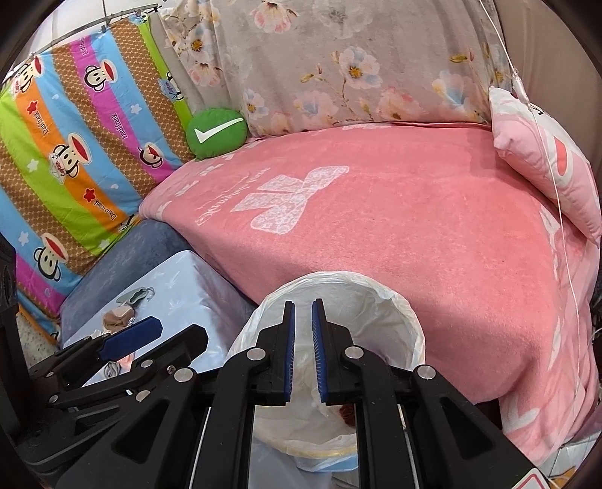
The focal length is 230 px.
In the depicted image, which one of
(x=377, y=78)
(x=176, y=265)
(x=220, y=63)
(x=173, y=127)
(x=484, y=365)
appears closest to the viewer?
(x=484, y=365)

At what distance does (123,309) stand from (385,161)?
72.3 centimetres

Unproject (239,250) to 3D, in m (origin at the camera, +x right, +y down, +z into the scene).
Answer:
(-0.131, -0.005, 0.477)

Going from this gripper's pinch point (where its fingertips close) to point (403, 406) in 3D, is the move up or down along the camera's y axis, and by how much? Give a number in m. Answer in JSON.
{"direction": "down", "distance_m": 0.018}

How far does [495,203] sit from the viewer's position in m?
0.31

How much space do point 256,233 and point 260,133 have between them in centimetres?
92.3

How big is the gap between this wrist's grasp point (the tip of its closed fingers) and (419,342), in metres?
0.17

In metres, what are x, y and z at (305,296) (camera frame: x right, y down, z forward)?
(0.004, 0.067, 0.359)

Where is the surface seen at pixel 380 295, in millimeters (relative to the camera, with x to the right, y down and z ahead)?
(101, 54, 286)

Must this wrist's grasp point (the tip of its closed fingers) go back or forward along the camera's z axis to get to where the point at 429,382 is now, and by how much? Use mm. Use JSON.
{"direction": "back", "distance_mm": 69}

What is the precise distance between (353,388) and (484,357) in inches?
11.77

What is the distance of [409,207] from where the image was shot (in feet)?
1.23

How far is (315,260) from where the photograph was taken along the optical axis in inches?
14.20

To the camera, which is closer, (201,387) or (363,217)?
(201,387)

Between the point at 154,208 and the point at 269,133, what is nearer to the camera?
the point at 154,208

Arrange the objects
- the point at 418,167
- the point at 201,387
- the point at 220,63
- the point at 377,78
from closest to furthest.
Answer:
the point at 201,387 → the point at 418,167 → the point at 377,78 → the point at 220,63

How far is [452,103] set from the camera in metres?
0.52

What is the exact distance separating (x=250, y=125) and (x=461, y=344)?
128.7 centimetres

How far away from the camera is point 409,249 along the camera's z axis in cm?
31.3

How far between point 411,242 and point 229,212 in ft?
1.38

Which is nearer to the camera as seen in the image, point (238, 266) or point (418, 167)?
point (418, 167)

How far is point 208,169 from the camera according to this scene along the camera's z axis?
0.95 metres

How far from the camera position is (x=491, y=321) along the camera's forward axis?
0.20 meters

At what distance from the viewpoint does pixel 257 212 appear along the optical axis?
50.1 cm

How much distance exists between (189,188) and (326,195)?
2.115ft

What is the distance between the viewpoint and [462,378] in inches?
10.67

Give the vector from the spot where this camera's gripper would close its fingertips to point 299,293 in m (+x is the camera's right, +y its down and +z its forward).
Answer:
(-0.006, 0.024, 0.224)
